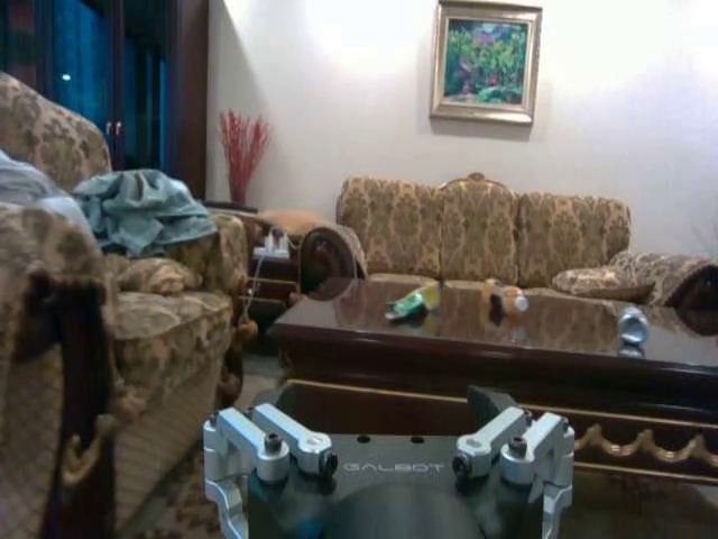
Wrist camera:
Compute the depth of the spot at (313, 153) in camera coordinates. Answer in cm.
288.8 cm
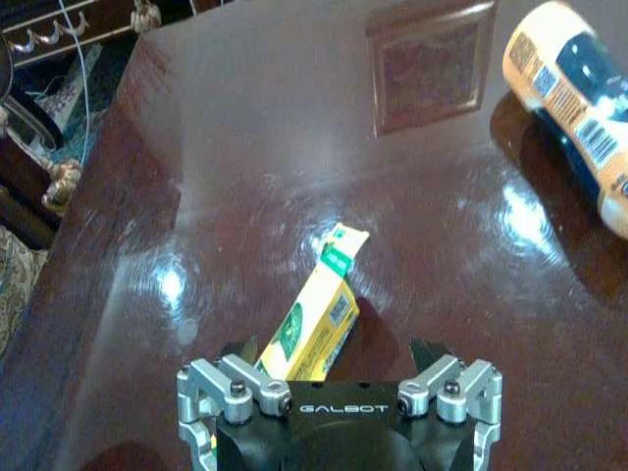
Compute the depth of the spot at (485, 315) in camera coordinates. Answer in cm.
22.7 cm
